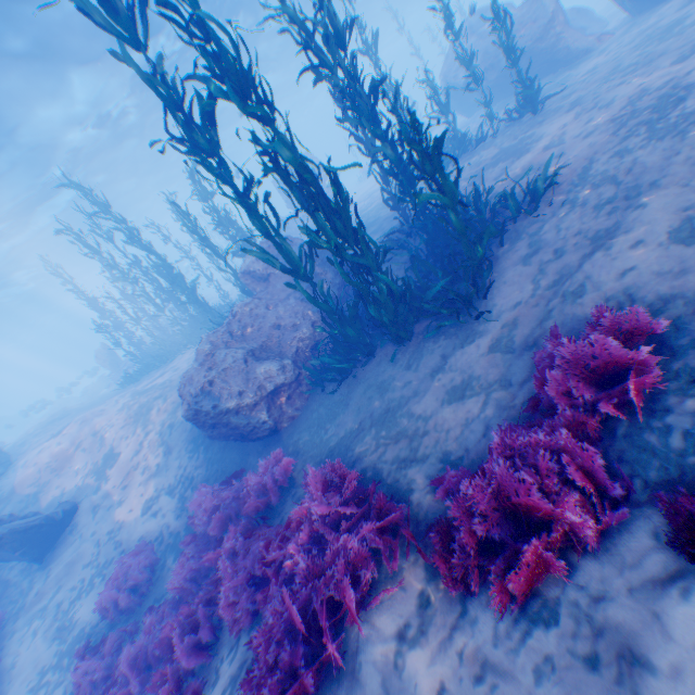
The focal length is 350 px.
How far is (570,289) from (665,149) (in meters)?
2.55

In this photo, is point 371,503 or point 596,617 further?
point 371,503

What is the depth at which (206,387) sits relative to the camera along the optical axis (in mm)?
8125

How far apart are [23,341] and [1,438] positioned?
31468 millimetres

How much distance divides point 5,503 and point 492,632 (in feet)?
54.6

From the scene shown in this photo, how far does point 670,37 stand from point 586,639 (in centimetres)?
1170

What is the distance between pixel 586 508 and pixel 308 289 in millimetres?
8091

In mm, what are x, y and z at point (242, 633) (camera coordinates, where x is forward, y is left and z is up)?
(4441, 1339, -3657)

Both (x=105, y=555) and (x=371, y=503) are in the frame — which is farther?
(x=105, y=555)

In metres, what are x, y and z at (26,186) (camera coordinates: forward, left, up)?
(21.89, 20.21, 10.16)

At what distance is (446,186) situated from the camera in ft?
17.6

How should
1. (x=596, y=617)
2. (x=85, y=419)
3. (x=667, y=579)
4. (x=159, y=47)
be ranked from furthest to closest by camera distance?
(x=159, y=47)
(x=85, y=419)
(x=596, y=617)
(x=667, y=579)

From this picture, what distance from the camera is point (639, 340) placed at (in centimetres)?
320

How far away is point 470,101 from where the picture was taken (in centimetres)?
1864

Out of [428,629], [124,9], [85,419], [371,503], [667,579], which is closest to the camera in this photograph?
[667,579]

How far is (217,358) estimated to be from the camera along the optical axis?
8.57 m

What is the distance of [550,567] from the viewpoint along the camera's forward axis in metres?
2.49

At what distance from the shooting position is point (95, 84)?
1819 centimetres

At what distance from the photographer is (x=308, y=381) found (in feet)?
26.2

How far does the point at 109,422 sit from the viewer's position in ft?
41.4

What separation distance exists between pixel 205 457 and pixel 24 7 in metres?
17.2

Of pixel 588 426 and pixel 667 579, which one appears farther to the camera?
pixel 588 426

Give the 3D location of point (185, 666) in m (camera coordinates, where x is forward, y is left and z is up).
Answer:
(4.70, 2.20, -4.31)
